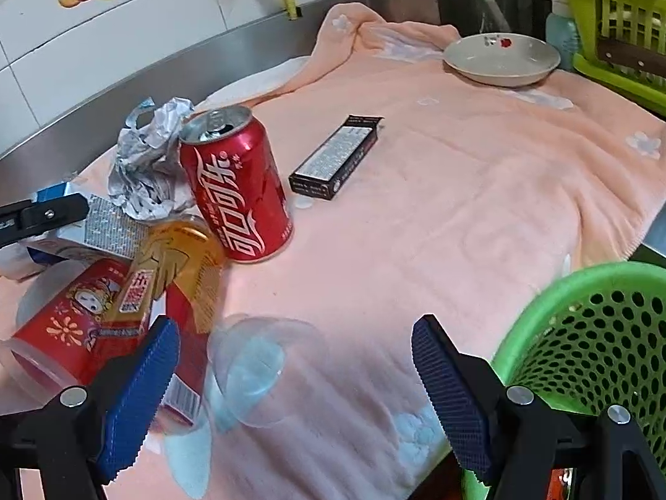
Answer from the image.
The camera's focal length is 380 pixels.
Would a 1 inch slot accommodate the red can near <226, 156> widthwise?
no

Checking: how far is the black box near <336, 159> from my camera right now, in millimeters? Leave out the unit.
359

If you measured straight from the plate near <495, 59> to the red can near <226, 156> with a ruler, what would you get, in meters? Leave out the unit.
0.477

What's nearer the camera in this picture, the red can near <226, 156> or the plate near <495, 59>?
red can

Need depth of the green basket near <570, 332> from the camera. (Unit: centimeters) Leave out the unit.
26.0

